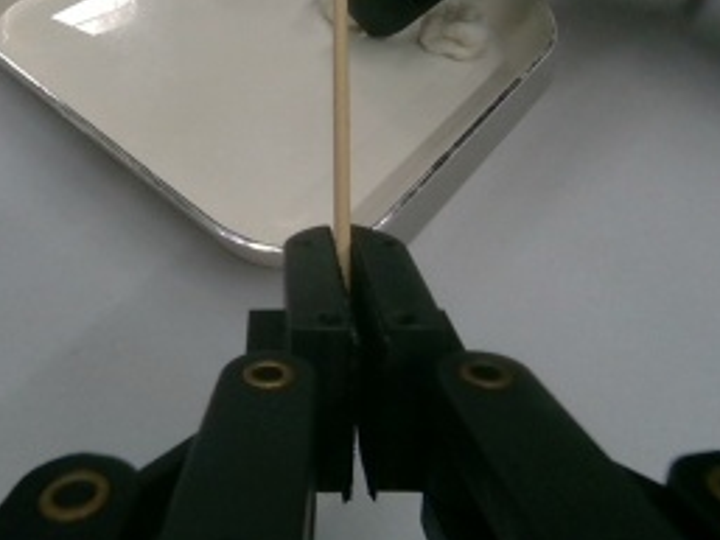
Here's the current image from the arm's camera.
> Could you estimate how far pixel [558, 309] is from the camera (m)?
0.170
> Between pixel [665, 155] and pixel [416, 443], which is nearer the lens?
pixel [416, 443]
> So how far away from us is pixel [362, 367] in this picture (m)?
0.081
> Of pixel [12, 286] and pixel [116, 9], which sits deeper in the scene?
pixel [116, 9]
